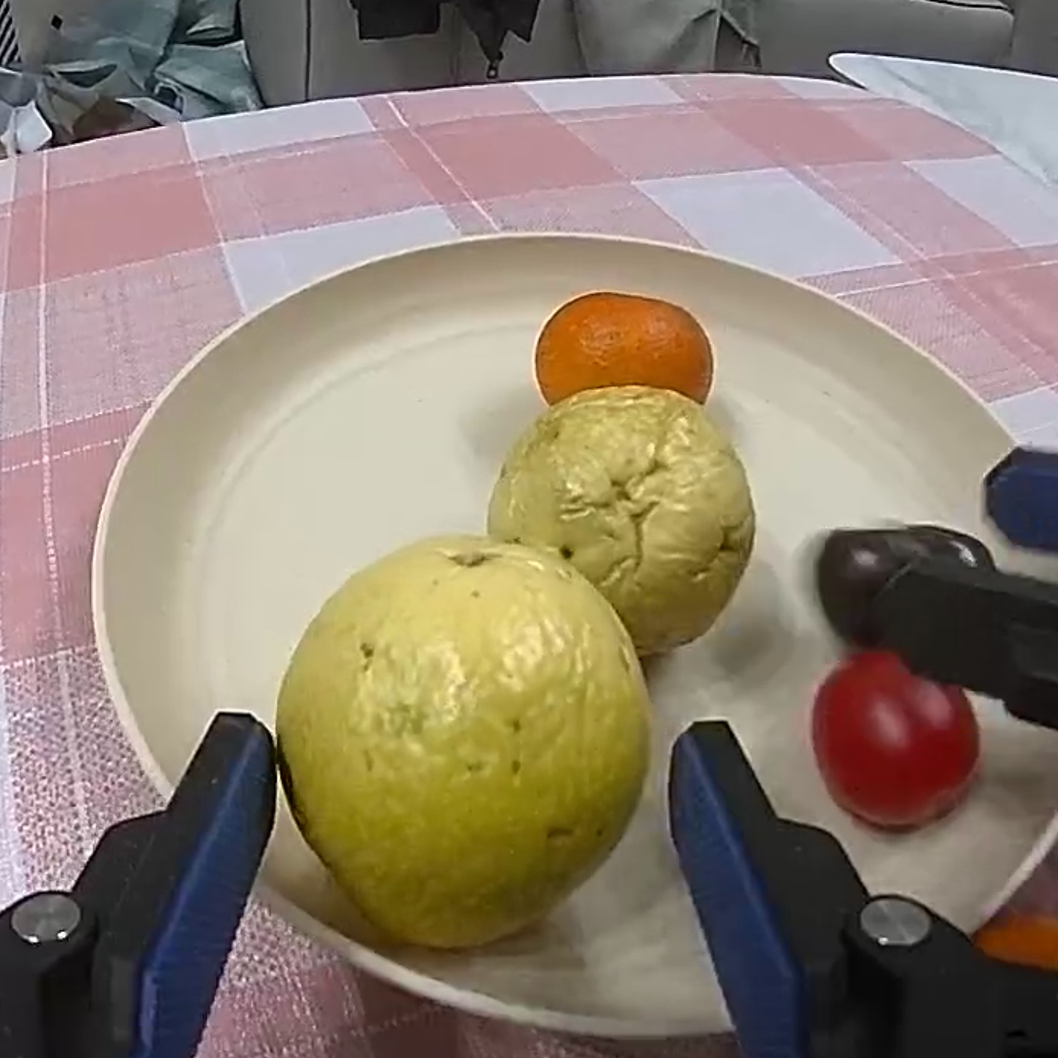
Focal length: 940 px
estimated width of the big yellow-green fruit @ (466, 697) (m)	0.047
proximity winner the big yellow-green fruit @ (466, 697) vs the cream plate @ (347, 423)	big yellow-green fruit
distance from camera to the red tomato (m)	0.134
